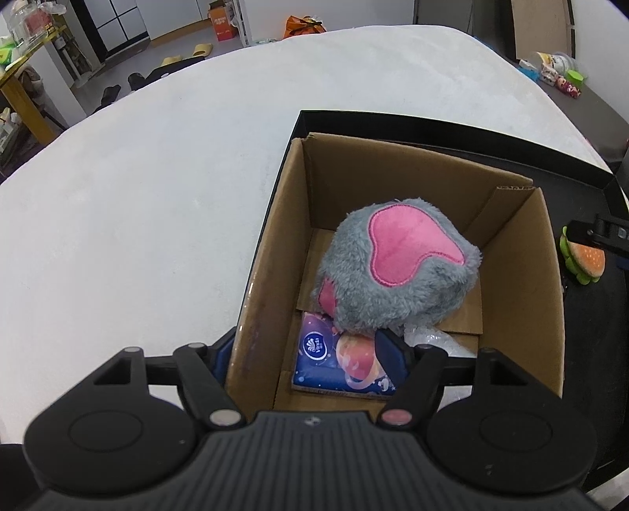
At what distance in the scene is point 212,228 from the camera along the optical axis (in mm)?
252

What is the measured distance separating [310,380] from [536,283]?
135mm

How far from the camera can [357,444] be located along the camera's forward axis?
0.051 metres

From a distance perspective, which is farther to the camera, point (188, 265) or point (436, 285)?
point (188, 265)

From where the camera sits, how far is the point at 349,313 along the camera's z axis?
0.468 ft

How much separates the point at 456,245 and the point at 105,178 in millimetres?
407

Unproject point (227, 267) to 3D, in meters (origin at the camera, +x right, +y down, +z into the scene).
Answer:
(-0.068, 0.004, 0.233)

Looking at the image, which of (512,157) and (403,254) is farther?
(512,157)

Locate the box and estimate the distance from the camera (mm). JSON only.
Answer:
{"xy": [523, 298], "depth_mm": 131}

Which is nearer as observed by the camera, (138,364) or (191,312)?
(138,364)

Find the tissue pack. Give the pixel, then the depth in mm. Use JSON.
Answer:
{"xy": [330, 365], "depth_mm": 156}

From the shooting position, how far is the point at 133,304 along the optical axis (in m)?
0.227

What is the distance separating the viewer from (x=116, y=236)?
26.5cm

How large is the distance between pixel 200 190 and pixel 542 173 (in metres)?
0.369

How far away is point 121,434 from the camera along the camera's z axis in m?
0.046

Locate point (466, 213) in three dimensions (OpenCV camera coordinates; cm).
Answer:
(9.8, -3.1, 16.5)

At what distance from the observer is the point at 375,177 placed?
0.160m

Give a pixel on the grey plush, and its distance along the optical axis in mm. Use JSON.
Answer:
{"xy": [397, 271], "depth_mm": 130}

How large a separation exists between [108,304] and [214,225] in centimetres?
13.2

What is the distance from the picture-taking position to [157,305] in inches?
8.81
